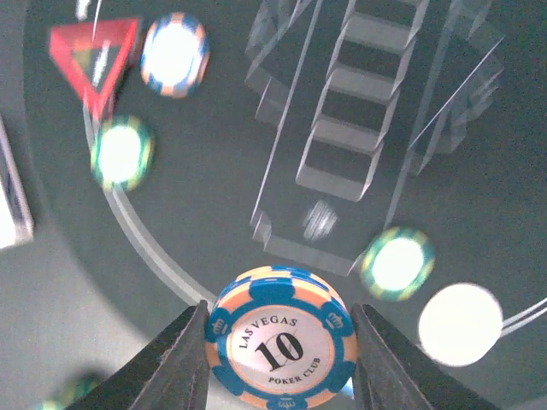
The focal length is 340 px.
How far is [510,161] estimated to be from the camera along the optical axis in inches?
8.36

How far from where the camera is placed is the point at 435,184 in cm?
21.6

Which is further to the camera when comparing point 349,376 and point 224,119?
point 224,119

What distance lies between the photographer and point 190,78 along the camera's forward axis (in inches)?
8.64

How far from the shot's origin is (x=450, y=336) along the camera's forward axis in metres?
0.212

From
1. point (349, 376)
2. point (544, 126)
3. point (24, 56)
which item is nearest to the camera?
point (349, 376)

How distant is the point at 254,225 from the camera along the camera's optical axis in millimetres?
223

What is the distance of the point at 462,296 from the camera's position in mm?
212

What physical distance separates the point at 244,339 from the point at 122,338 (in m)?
0.181

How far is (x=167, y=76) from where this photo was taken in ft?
0.709

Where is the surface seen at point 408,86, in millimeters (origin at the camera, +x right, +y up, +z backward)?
(90, 78, -216)

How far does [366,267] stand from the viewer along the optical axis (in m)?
0.215

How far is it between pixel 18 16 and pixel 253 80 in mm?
174

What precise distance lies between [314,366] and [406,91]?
0.624 ft

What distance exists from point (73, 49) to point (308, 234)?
0.198 metres

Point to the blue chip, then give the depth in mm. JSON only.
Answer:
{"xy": [280, 348], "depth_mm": 87}

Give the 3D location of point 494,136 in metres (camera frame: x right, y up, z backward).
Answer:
(0.144, 0.045, -0.213)
